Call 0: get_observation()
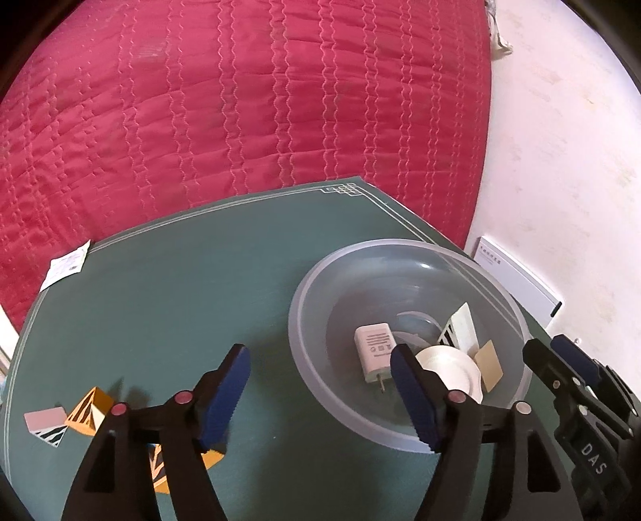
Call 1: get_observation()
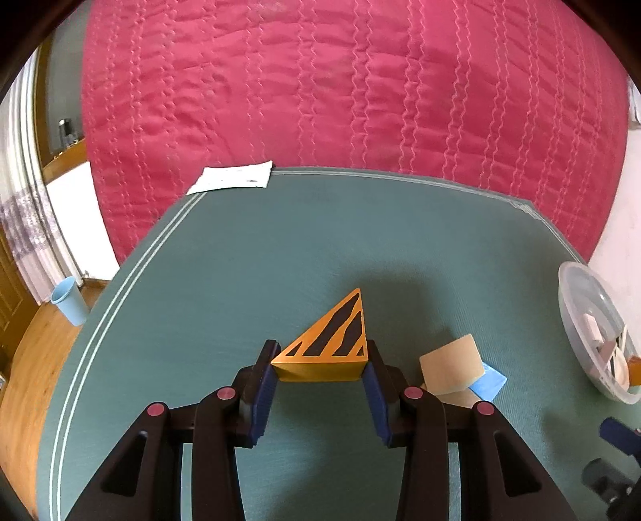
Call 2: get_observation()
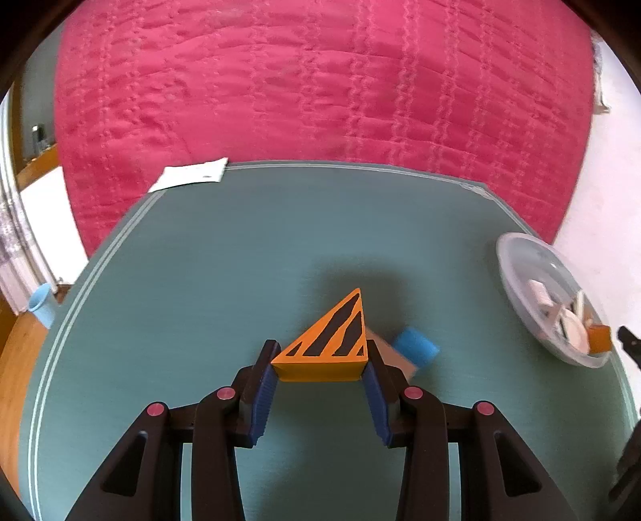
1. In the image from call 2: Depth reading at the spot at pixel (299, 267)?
The spot at pixel (299, 267) sits about 23.9 cm away.
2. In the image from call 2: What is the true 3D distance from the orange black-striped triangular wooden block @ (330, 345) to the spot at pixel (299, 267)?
~14.5 cm
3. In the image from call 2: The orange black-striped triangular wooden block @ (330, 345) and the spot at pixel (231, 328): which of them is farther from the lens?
I think the spot at pixel (231, 328).
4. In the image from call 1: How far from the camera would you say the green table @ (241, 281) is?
The depth is 22.3 cm.
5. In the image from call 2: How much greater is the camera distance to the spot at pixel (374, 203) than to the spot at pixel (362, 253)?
Just about 8.8 cm.
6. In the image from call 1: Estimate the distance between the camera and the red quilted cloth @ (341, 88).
Around 35.1 cm.
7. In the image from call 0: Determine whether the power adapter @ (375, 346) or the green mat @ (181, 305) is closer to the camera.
Going with the power adapter.
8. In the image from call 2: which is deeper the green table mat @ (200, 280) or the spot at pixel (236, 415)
Probably the green table mat @ (200, 280).
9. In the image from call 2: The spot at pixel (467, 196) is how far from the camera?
Somewhere near 43.4 cm.
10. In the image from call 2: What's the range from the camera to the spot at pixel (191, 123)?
Estimated at 38.8 cm.
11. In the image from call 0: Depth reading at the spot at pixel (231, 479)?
12.2 cm, roughly.
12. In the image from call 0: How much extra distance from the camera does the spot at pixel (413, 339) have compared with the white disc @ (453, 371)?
About 4.9 cm further away.
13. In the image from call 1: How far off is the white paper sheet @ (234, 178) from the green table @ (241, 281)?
I get 26.4 cm.
